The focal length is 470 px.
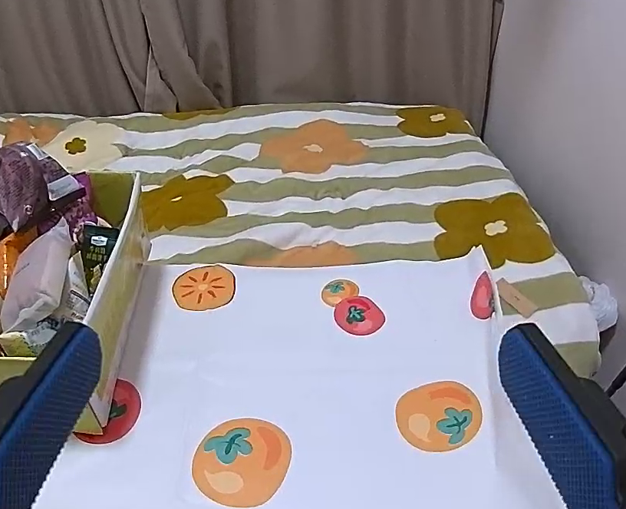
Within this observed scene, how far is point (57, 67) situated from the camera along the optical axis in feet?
4.072

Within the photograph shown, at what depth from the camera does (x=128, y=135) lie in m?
1.103

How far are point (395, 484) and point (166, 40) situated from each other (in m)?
1.216

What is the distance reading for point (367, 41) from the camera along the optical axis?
1.276 metres

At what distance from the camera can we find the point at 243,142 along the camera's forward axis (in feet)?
3.548

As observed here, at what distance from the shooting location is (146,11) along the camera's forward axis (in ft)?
3.635

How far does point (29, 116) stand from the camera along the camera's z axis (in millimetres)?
1196

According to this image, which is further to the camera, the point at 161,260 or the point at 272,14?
the point at 272,14

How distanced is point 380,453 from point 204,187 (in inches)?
27.86

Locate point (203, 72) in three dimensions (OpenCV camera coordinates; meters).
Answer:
(-0.317, -0.520, 1.263)

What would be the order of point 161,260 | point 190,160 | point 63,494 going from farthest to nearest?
1. point 190,160
2. point 161,260
3. point 63,494

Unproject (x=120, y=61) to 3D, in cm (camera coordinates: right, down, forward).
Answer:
(-56.5, -55.0, 120.7)

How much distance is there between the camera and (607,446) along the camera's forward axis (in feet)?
0.229

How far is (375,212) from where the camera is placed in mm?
873

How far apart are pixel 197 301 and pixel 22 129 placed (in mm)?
1026

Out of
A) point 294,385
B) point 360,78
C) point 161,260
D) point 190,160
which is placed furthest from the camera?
point 360,78

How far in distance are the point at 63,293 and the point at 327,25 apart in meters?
1.163

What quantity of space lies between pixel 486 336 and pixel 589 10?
73.1 cm

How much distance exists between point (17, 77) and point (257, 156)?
0.918 m

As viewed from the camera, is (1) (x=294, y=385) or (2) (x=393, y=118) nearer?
(1) (x=294, y=385)

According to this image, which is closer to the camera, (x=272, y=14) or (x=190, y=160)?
(x=190, y=160)

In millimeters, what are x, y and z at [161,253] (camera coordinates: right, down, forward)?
(-257, 2, 773)

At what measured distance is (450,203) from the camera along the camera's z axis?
34.57 inches
